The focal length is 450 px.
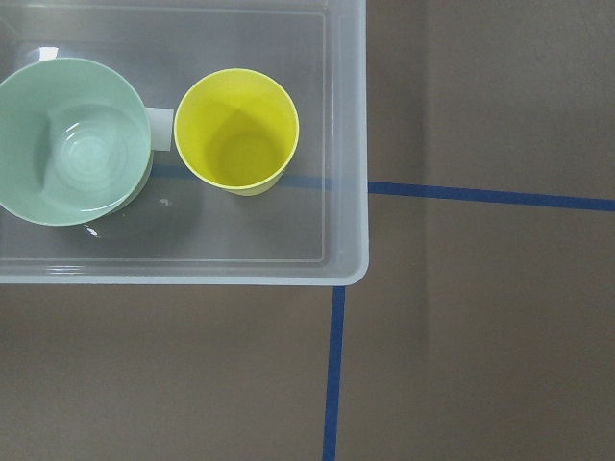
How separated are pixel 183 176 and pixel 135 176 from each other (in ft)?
0.119

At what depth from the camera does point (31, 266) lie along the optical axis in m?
0.341

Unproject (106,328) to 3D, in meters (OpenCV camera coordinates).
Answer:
(-0.154, 0.073, 0.341)

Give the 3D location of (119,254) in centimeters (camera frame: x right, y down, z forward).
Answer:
(-14.6, 1.6, 34.6)

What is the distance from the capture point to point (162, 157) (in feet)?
1.168

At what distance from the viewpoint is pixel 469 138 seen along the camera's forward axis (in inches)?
14.59

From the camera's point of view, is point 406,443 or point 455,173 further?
point 455,173

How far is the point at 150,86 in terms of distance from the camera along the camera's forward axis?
1.184 feet

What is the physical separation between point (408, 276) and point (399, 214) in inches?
1.97

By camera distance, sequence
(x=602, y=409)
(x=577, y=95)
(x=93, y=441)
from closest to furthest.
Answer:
(x=93, y=441) < (x=602, y=409) < (x=577, y=95)

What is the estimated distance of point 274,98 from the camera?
11.75 inches

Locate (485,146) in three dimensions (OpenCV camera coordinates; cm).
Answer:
(14.7, -7.2, 37.1)

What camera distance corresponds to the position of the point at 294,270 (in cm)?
34.5

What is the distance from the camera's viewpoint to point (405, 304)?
1.165 ft

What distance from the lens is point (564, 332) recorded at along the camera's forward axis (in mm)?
360

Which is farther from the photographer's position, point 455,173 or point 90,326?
point 455,173

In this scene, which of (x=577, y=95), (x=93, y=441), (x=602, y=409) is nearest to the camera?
(x=93, y=441)

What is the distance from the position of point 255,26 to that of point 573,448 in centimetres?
42.6

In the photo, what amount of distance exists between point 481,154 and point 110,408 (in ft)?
1.164

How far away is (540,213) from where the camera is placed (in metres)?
0.368

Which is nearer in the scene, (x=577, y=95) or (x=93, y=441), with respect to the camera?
(x=93, y=441)

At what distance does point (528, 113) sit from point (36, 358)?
43.8 cm

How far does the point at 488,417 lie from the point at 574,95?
10.90 inches
